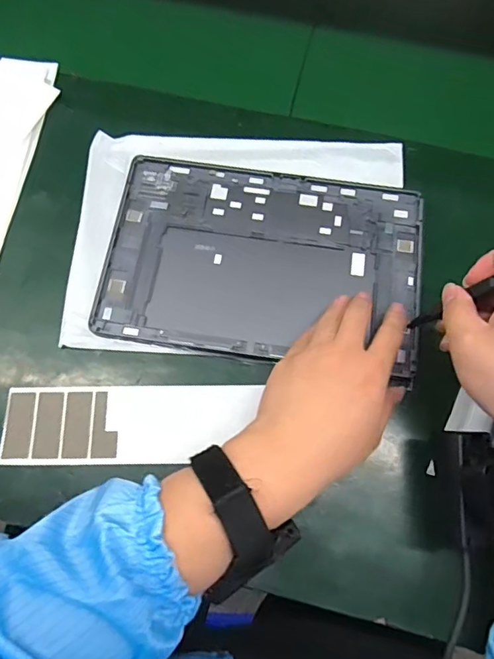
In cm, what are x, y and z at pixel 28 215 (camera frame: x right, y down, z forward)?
(-19.0, -9.9, 43.3)

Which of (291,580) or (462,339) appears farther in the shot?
(291,580)

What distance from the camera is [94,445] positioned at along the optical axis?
0.371m

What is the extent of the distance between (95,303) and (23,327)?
62mm

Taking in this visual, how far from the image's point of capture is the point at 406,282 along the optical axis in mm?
408

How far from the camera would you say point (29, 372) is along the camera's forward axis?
0.390 m

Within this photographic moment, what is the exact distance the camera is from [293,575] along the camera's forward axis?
347 millimetres

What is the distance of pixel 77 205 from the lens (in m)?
0.428

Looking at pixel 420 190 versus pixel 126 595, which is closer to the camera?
pixel 126 595

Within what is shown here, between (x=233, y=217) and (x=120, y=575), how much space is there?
0.952ft

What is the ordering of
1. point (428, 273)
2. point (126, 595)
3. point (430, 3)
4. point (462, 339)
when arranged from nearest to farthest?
point (126, 595) → point (462, 339) → point (428, 273) → point (430, 3)

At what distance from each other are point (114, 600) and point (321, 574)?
16.3 cm

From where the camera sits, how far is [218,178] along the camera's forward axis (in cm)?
43.9

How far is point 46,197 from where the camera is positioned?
0.439 meters

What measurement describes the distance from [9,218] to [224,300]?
8.04 inches

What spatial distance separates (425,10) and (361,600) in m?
0.669

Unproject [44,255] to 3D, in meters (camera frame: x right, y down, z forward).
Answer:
(-0.169, -0.062, 0.417)

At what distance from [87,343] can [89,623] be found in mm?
203

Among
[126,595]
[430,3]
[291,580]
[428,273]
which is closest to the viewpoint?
[126,595]

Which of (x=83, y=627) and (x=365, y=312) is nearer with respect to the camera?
(x=83, y=627)

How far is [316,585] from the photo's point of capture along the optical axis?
343mm

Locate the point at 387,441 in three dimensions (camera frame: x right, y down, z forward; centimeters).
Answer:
(10.4, 8.3, 36.9)

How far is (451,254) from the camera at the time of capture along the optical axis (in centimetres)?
40.2
